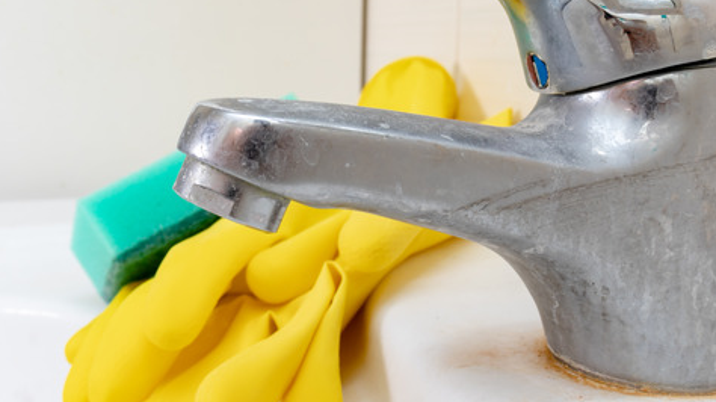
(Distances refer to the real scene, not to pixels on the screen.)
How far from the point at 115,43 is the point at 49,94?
66 mm

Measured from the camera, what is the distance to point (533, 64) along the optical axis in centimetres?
24

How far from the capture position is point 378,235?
0.30 m

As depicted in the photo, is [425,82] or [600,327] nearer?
[600,327]

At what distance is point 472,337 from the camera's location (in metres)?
0.28

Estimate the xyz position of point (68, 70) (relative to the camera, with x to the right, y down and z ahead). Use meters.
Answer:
(-0.23, -0.10, 0.62)

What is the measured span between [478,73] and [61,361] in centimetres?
29

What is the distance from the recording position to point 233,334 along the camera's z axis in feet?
1.04

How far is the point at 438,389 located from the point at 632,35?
117 mm

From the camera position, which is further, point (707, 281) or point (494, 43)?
point (494, 43)

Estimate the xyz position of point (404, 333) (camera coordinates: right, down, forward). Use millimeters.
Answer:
(16, 47, 287)

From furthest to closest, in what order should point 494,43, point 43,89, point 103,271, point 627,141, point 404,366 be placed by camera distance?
point 43,89
point 494,43
point 103,271
point 404,366
point 627,141

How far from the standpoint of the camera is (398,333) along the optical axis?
0.29 metres

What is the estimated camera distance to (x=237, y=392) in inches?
9.7

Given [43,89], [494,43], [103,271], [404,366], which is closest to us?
[404,366]

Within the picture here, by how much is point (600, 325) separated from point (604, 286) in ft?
0.04

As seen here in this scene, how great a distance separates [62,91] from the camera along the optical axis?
63 cm

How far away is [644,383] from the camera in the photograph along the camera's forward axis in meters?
0.24

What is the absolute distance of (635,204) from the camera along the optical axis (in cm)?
22

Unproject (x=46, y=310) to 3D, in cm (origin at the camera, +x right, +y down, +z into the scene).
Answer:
(-16, 6, 42)

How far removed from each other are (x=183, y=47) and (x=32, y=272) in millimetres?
246

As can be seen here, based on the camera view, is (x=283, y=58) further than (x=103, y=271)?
Yes
